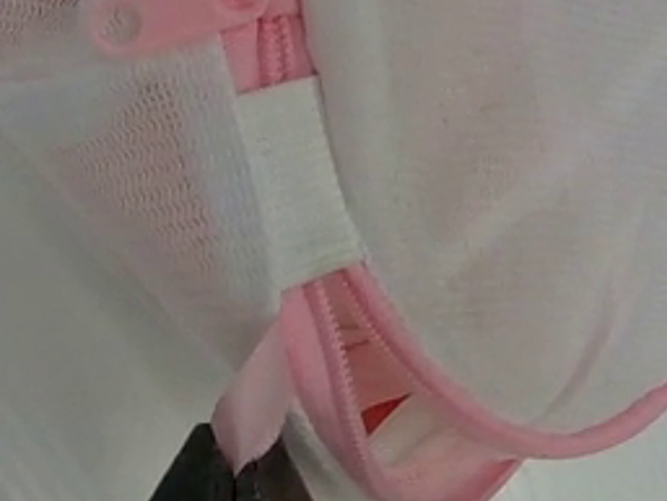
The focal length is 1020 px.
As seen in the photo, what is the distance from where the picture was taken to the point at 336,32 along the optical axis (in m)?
0.127

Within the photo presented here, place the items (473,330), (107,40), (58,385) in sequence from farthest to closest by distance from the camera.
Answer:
(58,385), (473,330), (107,40)

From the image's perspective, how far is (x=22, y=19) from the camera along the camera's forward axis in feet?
0.462

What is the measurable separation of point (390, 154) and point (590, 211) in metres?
0.035

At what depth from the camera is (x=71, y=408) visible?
22.0 centimetres

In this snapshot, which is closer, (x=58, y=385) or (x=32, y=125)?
(x=32, y=125)

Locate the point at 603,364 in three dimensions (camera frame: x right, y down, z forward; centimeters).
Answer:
(4.1, 1.8, 15.9)

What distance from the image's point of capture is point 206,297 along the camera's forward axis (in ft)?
0.430

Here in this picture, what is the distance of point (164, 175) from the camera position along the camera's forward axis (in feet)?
0.417

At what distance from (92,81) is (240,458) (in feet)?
0.167

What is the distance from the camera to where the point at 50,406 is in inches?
8.59

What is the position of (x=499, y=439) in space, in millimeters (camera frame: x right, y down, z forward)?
(24, 28, 150)

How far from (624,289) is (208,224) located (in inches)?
2.63

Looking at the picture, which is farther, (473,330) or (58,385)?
(58,385)

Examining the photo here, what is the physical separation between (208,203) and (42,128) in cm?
2.8

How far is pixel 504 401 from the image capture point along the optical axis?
15.0 centimetres

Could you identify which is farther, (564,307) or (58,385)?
(58,385)

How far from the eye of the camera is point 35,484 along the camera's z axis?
215 mm

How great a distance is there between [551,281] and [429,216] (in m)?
0.023

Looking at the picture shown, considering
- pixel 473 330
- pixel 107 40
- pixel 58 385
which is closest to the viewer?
pixel 107 40

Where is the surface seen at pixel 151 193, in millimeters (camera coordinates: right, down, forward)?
(-24, -7, 130)

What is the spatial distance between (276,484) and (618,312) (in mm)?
67

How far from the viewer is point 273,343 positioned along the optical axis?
0.126 meters
